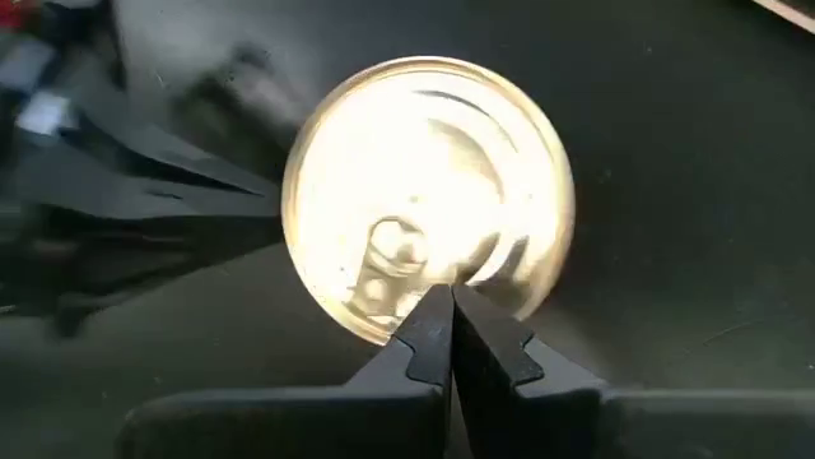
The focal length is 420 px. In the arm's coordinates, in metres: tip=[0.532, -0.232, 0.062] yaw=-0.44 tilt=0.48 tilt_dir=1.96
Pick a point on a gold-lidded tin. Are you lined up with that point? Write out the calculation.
Gold-lidded tin: pixel (427, 191)
Going straight down, the gripper lands at: (491, 273)
Gap right in the picture ≈ -0.011 m
Gap up in the picture ≈ 0.030 m
Picture right, in the arm's axes = (cos(yaw), sin(yaw)) = (cos(-0.44), sin(-0.44)) = (0.905, -0.426)
Picture up, in the arm's axes = (-sin(yaw), cos(yaw)) = (0.426, 0.905)
Move = gap right × picture right + gap up × picture up = -0.011 × (0.905, -0.426) + 0.030 × (0.426, 0.905) = (0.003, 0.032) m
Goal = tip + move = (0.532, -0.232) + (0.003, 0.032) = (0.535, -0.200) m
Length of the move = √(0.003² + 0.032²) = 0.032 m
Lined up (within 0.02 m)? 0.032 ≥ 0.02, so no
